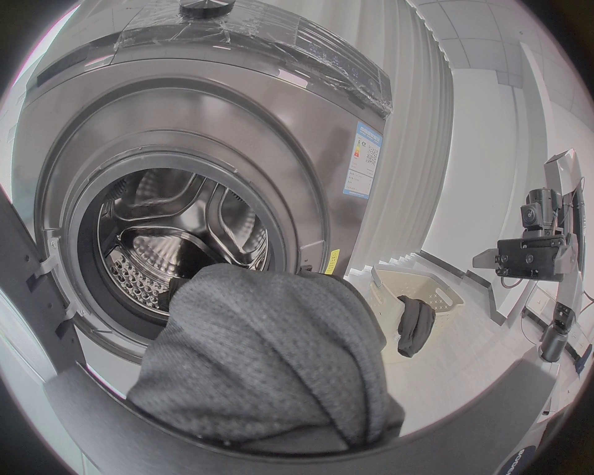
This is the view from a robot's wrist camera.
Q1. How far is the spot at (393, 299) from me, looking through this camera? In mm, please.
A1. 422 mm.

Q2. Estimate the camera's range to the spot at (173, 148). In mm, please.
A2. 120 mm.

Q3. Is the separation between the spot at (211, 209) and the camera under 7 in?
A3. Nope.

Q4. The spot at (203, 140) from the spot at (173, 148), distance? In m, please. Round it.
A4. 0.03 m.

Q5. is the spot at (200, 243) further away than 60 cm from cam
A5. Nope.

